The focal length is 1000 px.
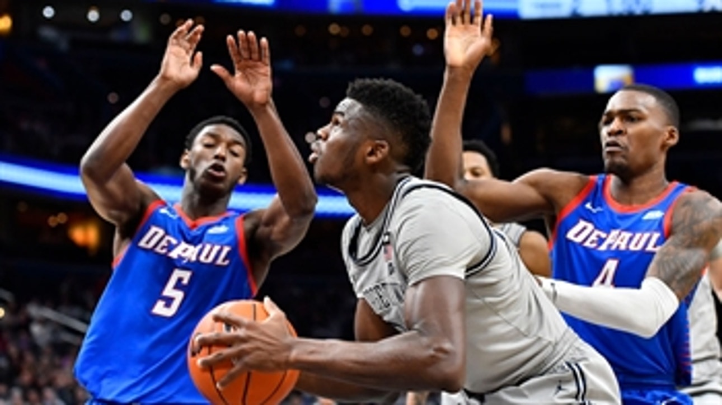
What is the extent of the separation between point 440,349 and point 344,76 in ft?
83.0

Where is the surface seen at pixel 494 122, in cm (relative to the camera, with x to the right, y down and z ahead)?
(374, -225, 2794)

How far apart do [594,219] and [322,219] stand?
83.0ft

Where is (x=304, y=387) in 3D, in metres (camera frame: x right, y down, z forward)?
(-0.21, 0.68, 3.67)

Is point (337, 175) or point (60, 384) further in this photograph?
point (60, 384)

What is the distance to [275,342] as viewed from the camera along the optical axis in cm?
274

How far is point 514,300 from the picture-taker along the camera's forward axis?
3133 millimetres

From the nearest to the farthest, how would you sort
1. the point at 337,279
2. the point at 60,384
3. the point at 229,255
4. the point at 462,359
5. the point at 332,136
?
the point at 462,359
the point at 332,136
the point at 229,255
the point at 60,384
the point at 337,279

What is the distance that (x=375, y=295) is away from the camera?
3314 mm

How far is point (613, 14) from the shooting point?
26.2 m

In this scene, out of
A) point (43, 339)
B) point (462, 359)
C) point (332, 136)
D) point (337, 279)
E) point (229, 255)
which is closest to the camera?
point (462, 359)

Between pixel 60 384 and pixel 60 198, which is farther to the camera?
pixel 60 198

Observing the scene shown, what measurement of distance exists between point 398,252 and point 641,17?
2559 centimetres

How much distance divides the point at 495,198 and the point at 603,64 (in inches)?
1024

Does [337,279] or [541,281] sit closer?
[541,281]

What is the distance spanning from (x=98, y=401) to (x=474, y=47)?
7.89 ft

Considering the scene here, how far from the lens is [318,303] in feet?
85.5

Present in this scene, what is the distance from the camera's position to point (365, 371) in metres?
2.73

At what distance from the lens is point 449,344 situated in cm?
273

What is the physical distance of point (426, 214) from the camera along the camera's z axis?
2.96 meters

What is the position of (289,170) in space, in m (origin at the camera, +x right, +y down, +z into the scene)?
(-0.34, -0.15, 4.69)

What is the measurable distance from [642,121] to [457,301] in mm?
1967

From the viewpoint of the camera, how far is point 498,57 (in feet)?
102
